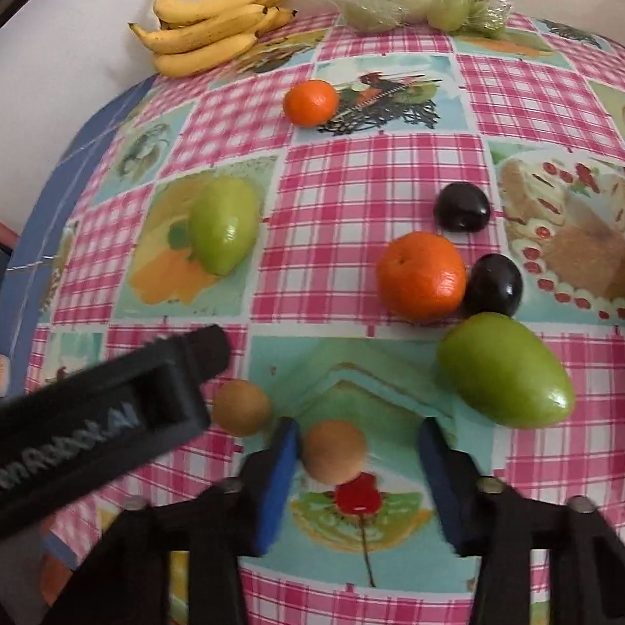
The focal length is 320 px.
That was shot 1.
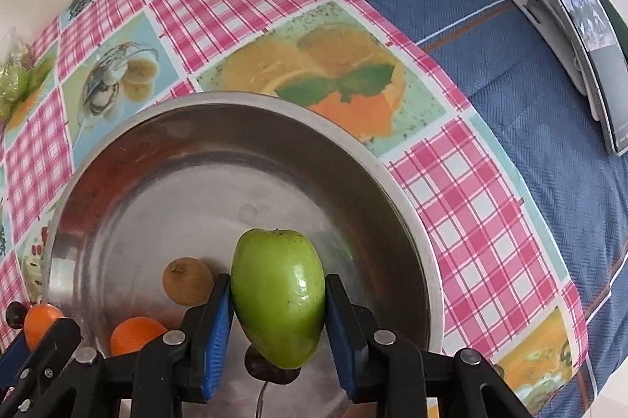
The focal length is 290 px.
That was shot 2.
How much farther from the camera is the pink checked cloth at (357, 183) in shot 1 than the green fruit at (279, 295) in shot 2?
6.3cm
